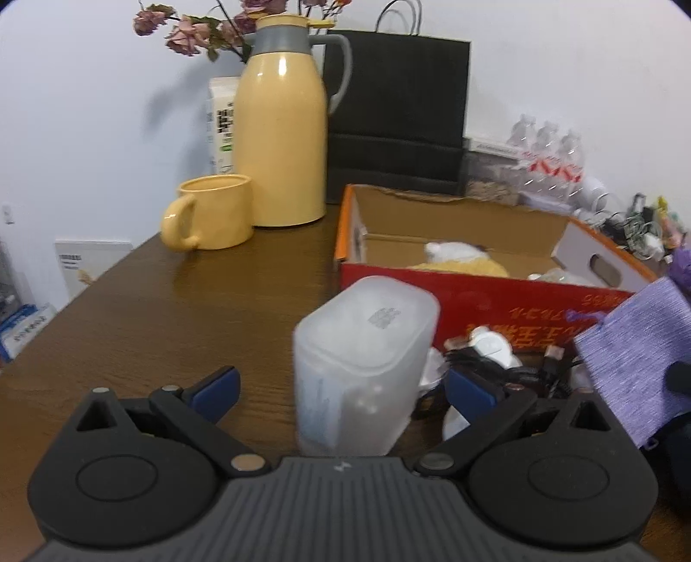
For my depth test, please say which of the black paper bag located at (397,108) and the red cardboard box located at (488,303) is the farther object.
The black paper bag.
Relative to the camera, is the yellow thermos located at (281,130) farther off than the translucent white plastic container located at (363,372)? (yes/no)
Yes.
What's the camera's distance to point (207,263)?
Approximately 34.1 cm.
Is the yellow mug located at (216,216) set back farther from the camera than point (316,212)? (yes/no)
No.
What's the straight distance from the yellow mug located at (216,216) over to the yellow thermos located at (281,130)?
Approximately 14.2 cm.
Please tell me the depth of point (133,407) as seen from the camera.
Approximately 7.9 cm.
